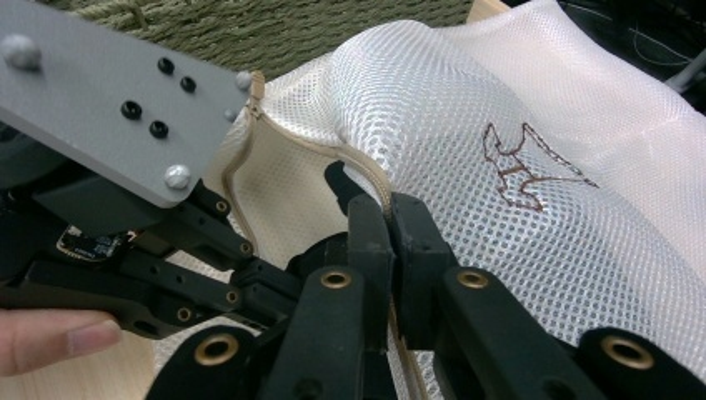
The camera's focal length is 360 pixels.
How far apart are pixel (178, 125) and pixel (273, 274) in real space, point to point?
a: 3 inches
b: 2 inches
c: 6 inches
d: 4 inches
d
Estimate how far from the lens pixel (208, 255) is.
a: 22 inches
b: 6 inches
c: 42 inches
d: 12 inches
b
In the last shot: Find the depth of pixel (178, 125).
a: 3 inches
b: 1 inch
a
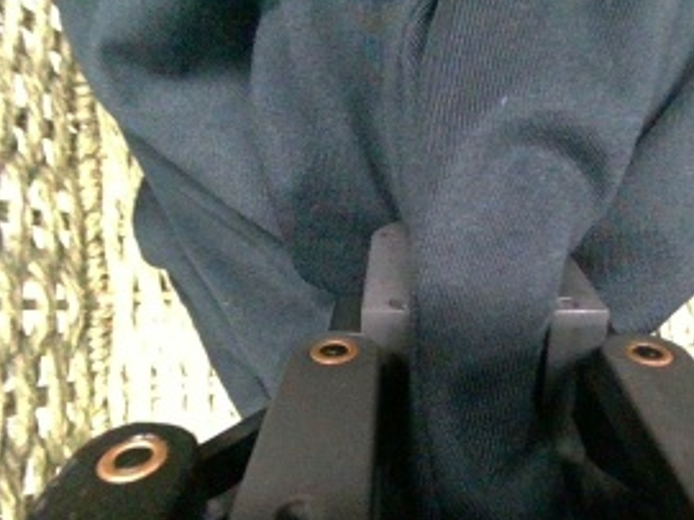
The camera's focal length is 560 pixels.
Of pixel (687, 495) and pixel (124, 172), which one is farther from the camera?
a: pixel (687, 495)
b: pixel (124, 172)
b
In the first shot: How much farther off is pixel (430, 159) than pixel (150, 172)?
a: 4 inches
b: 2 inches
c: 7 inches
a
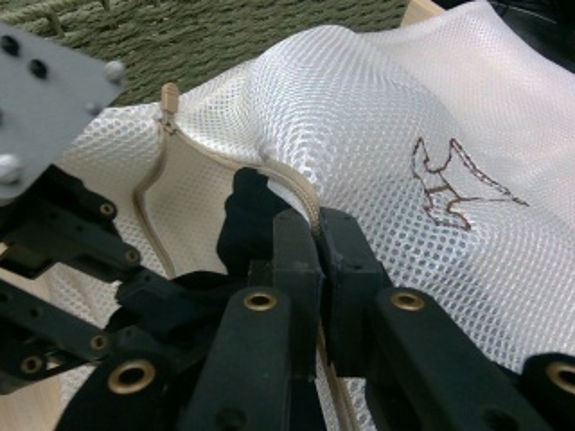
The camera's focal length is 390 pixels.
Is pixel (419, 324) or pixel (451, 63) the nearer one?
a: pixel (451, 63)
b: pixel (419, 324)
b
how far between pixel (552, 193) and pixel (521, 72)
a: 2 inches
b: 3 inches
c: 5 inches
c
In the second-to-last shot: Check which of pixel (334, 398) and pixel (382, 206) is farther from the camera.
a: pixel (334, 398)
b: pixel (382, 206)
b
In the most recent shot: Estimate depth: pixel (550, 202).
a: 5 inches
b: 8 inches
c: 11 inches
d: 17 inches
c
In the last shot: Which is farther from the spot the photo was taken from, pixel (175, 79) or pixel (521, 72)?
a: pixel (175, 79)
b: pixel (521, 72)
b
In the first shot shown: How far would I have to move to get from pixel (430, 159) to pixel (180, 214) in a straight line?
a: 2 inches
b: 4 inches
b
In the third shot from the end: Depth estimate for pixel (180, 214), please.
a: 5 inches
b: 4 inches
a
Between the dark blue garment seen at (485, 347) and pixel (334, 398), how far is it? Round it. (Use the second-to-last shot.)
1 inch
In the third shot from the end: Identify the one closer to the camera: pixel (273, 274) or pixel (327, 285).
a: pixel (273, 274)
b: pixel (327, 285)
b
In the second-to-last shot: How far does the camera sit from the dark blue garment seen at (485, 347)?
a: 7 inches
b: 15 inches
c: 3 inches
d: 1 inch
c
